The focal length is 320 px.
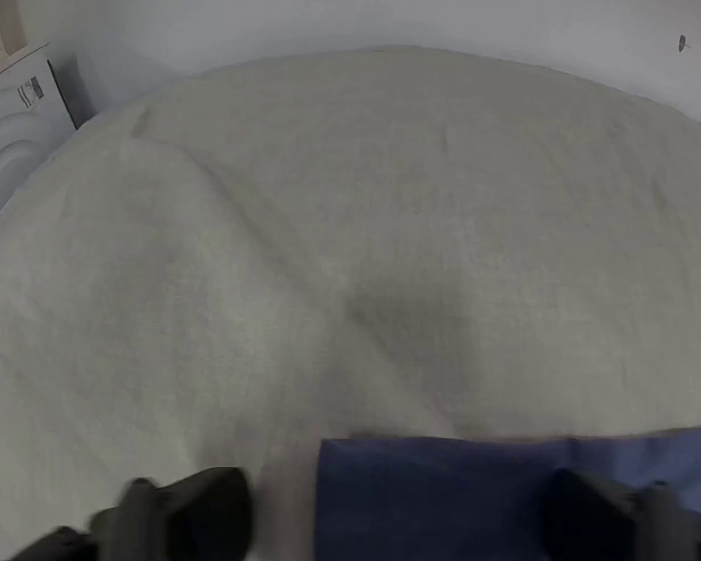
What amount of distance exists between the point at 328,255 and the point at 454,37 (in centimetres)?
67.5

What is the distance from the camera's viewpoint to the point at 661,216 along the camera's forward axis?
0.502 ft

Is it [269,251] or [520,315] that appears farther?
[269,251]

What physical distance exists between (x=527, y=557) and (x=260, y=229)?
0.180 metres

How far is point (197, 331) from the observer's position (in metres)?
0.131

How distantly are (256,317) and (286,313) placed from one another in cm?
1.3

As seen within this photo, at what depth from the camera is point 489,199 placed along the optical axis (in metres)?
0.166

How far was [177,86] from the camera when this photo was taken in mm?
539

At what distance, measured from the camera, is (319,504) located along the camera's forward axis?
3.24 inches

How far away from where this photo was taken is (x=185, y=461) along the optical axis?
0.096 metres

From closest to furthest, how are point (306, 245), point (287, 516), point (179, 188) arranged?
1. point (287, 516)
2. point (306, 245)
3. point (179, 188)

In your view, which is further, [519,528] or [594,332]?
[594,332]

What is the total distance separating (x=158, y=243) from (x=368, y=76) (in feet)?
1.059

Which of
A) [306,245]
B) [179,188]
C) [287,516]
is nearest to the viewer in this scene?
[287,516]

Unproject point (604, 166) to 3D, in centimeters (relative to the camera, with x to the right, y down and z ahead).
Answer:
(19.5, -9.9, 19.4)

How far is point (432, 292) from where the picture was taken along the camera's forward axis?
5.03 inches

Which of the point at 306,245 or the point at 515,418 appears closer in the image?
the point at 515,418

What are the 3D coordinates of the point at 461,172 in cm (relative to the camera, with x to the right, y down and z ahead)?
(6.7, -6.8, 18.6)

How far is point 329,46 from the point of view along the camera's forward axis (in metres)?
0.604

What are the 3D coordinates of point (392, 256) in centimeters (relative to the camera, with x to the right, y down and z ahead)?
(1.8, -1.1, 14.3)

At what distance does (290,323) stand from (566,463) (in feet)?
0.374

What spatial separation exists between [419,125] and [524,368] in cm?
20.8

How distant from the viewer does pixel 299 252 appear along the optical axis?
5.95 inches
